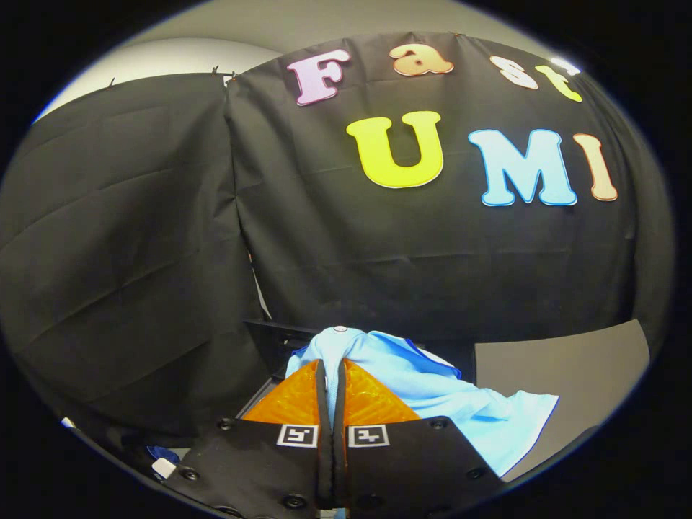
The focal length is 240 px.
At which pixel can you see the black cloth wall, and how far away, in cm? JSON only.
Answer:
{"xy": [156, 252], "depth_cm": 60.4}

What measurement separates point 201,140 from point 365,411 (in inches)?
41.28

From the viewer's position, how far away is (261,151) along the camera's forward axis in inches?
31.07

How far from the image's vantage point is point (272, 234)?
87.2cm

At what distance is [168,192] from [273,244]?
47.6 cm

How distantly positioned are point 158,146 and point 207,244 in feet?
1.635

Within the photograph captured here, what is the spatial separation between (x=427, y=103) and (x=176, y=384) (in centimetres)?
150.9

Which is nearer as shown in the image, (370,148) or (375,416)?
(375,416)

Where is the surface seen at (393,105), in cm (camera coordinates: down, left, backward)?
(-63.4, -17.8, -65.9)

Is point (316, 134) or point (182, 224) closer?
point (182, 224)

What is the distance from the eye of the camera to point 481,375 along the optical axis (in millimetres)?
218

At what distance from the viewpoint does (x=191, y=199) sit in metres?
0.702

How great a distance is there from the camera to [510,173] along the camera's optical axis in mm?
592

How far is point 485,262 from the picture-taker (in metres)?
0.730

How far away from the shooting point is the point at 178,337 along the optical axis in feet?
2.126

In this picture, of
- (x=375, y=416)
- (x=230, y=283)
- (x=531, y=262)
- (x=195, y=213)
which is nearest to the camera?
(x=375, y=416)

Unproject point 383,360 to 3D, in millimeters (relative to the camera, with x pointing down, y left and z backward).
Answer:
(74, -24, -137)

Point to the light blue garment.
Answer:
(445, 393)

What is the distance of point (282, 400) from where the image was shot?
8.6 cm
